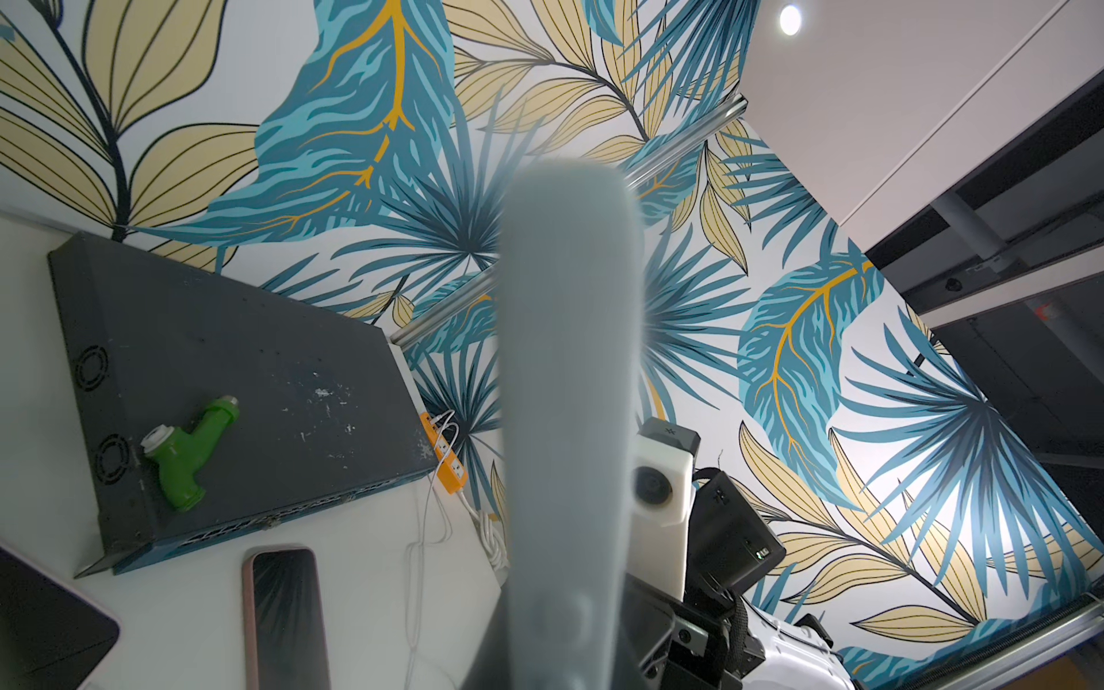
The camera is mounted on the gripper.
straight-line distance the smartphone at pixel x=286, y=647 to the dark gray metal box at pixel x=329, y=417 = 9.4 in.
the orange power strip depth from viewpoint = 30.3 in.
